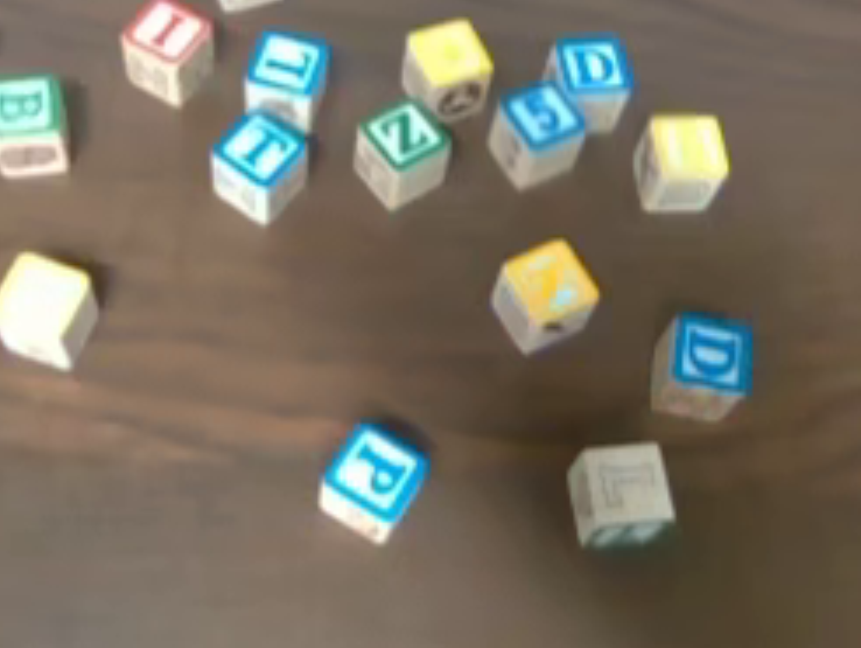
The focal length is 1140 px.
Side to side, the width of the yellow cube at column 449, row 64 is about 40 millimeters.
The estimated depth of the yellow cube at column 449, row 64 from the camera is 501 millimeters.
